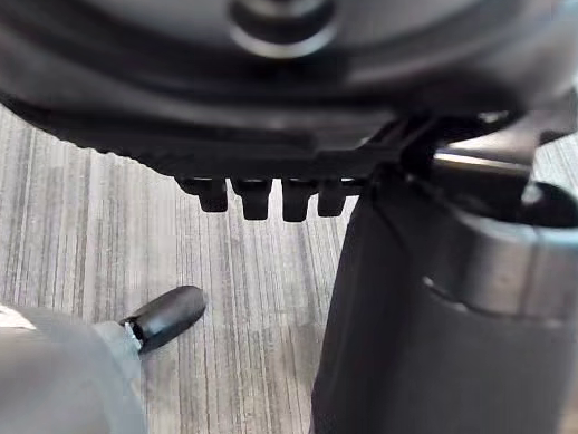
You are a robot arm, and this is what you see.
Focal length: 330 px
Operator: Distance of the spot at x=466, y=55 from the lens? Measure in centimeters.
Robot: roughly 4.6 cm
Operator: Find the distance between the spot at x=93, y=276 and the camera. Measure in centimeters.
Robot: roughly 54.5 cm
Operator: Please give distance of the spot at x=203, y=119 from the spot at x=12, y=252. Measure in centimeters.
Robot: roughly 65.9 cm
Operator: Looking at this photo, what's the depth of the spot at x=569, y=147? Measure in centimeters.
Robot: roughly 84.0 cm
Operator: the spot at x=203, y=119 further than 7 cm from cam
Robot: no
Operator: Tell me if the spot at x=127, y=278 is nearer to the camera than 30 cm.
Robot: no
